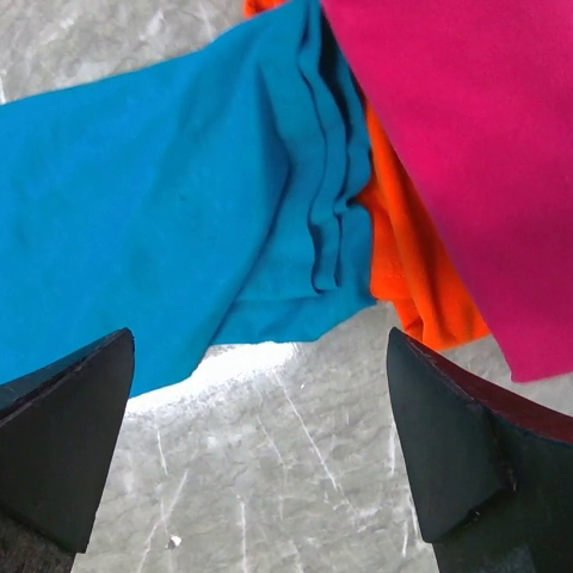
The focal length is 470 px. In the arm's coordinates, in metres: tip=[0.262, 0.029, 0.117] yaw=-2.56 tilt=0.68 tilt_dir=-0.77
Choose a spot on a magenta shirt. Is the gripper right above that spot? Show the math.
Magenta shirt: pixel (503, 156)
Spot straight below the gripper: (299, 283)
Offset right in the picture ≈ 0.079 m
Offset up in the picture ≈ 0.058 m
Picture right, in the arm's axes = (cos(yaw), sin(yaw)) = (cos(-2.56), sin(-2.56)) = (-0.836, -0.549)
Picture up, in the arm's axes = (-sin(yaw), cos(yaw)) = (0.549, -0.836)
Move = offset right * picture right + offset up * picture up = 0.079 * (-0.836, -0.549) + 0.058 * (0.549, -0.836) = (-0.034, -0.092) m
New position = tip + move = (0.262, 0.029) + (-0.034, -0.092) = (0.228, -0.063) m
Length of the move = sqrt((-0.034)^2 + (-0.092)^2) = 0.098 m
Lined up (within 0.02 m)? 0.098 >= 0.02, so no
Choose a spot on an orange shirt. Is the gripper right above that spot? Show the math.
Orange shirt: pixel (410, 276)
Spot straight below the gripper: (299, 283)
Offset right in the picture ≈ 0.053 m
Offset up in the picture ≈ 0.008 m
Picture right, in the arm's axes = (cos(yaw), sin(yaw)) = (cos(-2.56), sin(-2.56)) = (-0.836, -0.549)
Picture up, in the arm's axes = (-sin(yaw), cos(yaw)) = (0.549, -0.836)
Move = offset right * picture right + offset up * picture up = 0.053 * (-0.836, -0.549) + 0.008 * (0.549, -0.836) = (-0.040, -0.036) m
New position = tip + move = (0.262, 0.029) + (-0.040, -0.036) = (0.222, -0.007) m
Length of the move = sqrt((-0.040)^2 + (-0.036)^2) = 0.054 m
Lined up (within 0.02 m)? 0.054 >= 0.02, so no
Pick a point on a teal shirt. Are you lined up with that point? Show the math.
Teal shirt: pixel (98, 216)
Spot straight below the gripper: (299, 283)
Offset right in the picture ≈ -0.113 m
Offset up in the picture ≈ 0.032 m
Picture right, in the arm's axes = (cos(yaw), sin(yaw)) = (cos(-2.56), sin(-2.56)) = (-0.836, -0.549)
Picture up, in the arm's axes = (-sin(yaw), cos(yaw)) = (0.549, -0.836)
Move = offset right * picture right + offset up * picture up = -0.113 * (-0.836, -0.549) + 0.032 * (0.549, -0.836) = (0.112, 0.035) m
New position = tip + move = (0.262, 0.029) + (0.112, 0.035) = (0.374, 0.064) m
Length of the move = sqrt(0.112^2 + 0.035^2) = 0.117 m
Lined up (within 0.02 m)? 0.117 >= 0.02, so no
